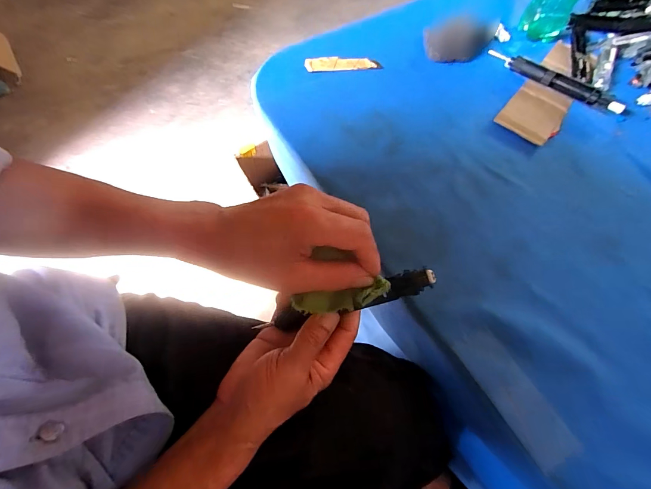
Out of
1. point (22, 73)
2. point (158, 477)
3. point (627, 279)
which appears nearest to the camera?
point (158, 477)

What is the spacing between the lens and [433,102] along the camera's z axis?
453mm

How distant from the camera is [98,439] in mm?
267

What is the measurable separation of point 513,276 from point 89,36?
74.29 inches

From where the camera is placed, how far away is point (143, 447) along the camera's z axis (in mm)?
288

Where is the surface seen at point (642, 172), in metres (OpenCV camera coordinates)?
(0.385, -0.088, 0.405)

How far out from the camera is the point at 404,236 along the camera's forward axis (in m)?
0.362

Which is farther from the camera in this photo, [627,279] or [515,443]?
[627,279]

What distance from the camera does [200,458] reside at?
251 millimetres

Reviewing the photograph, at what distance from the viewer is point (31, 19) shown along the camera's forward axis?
1.438 meters

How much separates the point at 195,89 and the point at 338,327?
1.356 meters

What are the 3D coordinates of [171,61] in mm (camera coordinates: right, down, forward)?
(-638, -756, 1383)

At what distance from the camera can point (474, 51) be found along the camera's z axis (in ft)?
1.602

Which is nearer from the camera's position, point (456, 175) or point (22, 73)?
point (456, 175)

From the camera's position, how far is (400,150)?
41.6 centimetres

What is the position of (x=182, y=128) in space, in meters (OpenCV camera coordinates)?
(-0.540, -0.438, 1.263)

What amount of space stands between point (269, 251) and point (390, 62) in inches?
15.14

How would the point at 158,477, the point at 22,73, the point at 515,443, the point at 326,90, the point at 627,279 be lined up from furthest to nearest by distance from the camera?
the point at 22,73 → the point at 326,90 → the point at 627,279 → the point at 515,443 → the point at 158,477

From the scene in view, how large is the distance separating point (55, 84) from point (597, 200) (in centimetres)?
176.3

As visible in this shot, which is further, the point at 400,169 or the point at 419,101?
the point at 419,101

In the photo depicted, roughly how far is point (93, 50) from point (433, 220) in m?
1.717

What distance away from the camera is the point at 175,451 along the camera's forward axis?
0.266 m

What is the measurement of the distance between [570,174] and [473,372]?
279mm
